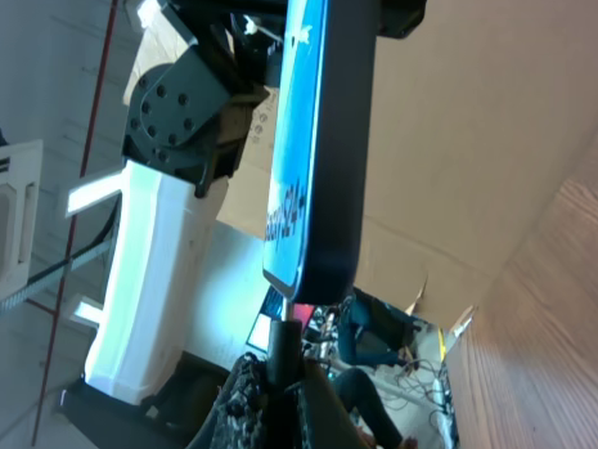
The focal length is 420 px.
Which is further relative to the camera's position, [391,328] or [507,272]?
[391,328]

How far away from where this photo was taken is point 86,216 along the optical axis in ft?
12.320

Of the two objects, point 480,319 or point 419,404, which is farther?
point 419,404

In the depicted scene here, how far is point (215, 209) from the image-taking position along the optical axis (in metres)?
0.290

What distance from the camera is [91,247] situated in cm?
382.0

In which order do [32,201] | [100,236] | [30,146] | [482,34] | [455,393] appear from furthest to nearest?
[100,236], [32,201], [30,146], [455,393], [482,34]

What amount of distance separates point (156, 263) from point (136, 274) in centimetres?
1.8

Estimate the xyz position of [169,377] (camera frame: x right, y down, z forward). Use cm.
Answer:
(-10.4, 12.3, 33.2)

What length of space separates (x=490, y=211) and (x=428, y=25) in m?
0.347

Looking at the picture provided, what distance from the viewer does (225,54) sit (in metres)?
0.254

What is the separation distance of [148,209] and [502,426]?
0.580 m

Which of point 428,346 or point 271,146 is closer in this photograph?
point 271,146

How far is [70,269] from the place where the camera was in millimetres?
3616

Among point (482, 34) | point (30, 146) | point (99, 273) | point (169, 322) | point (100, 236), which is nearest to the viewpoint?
point (169, 322)

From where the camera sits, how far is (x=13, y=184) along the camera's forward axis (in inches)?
91.64

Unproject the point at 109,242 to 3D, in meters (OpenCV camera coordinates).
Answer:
(-1.817, 0.172, 3.965)

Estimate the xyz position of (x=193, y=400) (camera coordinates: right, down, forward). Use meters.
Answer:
(-0.087, 0.145, 0.341)

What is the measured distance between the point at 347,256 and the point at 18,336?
15.521 ft

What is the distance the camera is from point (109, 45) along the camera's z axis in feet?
10.547

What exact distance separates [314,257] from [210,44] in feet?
0.752

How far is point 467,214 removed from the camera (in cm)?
78.4

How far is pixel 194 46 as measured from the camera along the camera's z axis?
234mm

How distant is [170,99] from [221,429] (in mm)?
218
